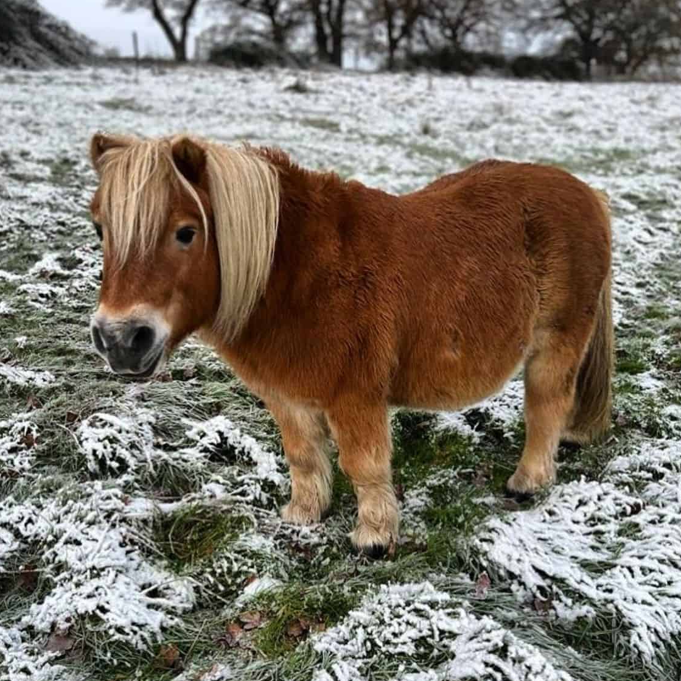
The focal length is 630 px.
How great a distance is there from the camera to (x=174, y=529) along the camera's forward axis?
121 inches

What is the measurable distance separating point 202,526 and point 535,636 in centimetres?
160

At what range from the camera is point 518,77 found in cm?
2666

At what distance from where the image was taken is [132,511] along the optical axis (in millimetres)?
3038

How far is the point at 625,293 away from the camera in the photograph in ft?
19.2

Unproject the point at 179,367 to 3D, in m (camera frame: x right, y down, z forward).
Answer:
(-1.12, 0.19, 4.38)

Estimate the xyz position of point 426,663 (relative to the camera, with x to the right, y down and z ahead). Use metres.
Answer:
(0.33, 1.22, 2.38)

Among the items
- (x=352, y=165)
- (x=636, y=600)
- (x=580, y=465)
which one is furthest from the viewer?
(x=352, y=165)

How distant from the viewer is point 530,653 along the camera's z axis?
2.31 m

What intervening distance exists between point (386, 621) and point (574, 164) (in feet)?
33.5

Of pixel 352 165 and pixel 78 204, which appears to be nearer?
pixel 78 204

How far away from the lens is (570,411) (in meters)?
3.58

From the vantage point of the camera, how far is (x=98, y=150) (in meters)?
2.40

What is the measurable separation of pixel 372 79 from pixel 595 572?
1977 cm

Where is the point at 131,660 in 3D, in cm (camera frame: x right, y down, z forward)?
(-82, 126, 248)

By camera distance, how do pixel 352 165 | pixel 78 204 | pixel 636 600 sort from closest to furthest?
1. pixel 636 600
2. pixel 78 204
3. pixel 352 165

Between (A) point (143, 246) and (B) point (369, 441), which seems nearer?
(A) point (143, 246)

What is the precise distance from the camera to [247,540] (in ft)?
9.88

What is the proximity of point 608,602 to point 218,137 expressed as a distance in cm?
1033

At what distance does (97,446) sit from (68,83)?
14443 mm

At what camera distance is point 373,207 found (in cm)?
282

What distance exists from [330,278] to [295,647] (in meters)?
1.49
